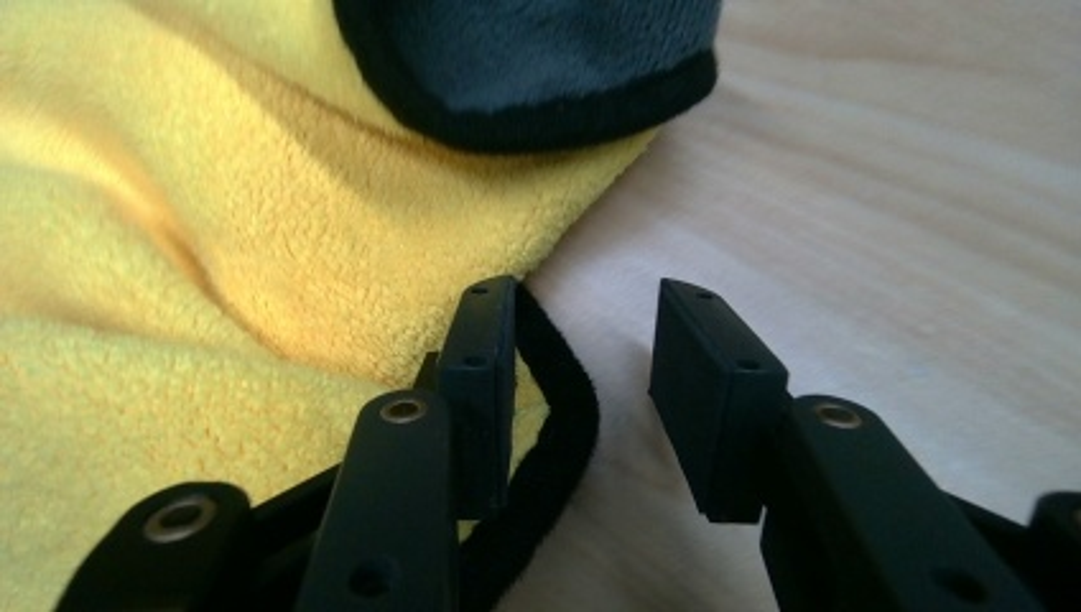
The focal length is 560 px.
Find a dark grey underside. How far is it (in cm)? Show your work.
Location: (470, 44)
Edges: (404, 56), (687, 56)
Span in the image = 687 − 404 = 283 px
Actual span ≈ 6.1 cm
Depth = focal length × actual span ÷ span in the image = 560 × 6.1 ÷ 283 = 12.1 cm
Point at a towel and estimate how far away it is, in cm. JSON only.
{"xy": [253, 223], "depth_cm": 11.4}
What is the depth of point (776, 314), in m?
0.116
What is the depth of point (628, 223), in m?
0.126
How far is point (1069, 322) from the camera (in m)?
0.112
